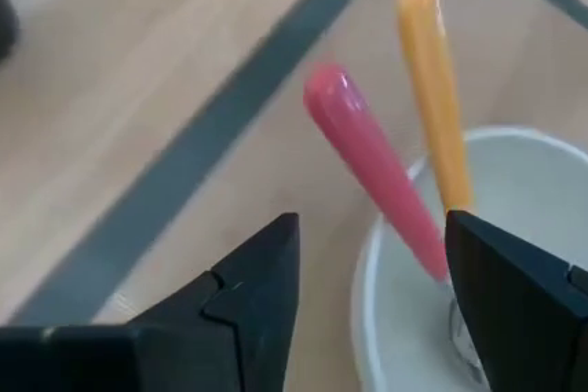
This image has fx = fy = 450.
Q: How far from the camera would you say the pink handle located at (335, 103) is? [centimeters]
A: 12.2 cm
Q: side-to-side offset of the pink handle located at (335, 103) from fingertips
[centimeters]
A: 0.8 cm to the left
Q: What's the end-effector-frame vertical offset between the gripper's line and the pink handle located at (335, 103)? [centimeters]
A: 2.5 cm up
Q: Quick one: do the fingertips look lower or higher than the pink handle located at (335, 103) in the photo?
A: lower
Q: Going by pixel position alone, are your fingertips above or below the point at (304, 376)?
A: above
